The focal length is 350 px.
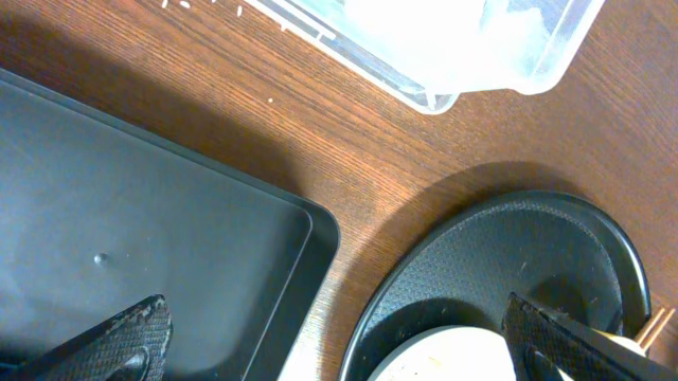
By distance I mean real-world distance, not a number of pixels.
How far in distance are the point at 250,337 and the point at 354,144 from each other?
16.8 cm

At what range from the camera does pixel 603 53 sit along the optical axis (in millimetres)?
338

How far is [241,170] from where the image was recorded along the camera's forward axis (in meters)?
0.248

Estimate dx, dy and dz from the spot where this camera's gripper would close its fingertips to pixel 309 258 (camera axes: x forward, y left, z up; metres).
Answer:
(0.165, 0.021, -0.017)

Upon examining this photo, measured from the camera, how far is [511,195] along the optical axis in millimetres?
310

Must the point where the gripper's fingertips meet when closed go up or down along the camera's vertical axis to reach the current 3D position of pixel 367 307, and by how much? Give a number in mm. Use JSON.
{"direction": "down", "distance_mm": 62}

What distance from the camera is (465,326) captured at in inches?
12.69

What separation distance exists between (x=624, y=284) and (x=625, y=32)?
0.265 meters

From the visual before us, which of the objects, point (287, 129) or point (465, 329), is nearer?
point (287, 129)

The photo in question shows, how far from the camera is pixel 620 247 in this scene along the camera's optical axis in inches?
13.92

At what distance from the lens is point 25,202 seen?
20.9 centimetres

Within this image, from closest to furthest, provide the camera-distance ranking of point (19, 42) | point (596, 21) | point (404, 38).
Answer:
point (19, 42) < point (404, 38) < point (596, 21)

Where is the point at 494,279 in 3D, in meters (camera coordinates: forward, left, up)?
(0.325, -0.147, -0.084)

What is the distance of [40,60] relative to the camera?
0.206 meters

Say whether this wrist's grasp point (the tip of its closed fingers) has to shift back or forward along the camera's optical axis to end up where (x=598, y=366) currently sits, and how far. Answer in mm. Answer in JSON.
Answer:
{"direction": "back", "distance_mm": 33}

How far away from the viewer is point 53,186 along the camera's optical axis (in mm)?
212

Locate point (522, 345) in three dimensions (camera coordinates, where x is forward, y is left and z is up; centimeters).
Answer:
(8.6, -4.7, -3.9)

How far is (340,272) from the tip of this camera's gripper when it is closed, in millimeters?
189

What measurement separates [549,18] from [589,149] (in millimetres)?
197

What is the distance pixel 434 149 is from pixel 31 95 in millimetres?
281

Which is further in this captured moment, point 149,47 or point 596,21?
point 596,21

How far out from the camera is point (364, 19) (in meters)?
0.253

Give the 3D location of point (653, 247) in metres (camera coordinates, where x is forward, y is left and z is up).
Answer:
(0.395, -0.364, -0.065)

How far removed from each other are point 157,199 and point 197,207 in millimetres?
26

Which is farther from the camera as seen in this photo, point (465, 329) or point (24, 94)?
point (465, 329)

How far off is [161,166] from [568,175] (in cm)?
36.8

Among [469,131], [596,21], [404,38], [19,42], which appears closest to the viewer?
[19,42]
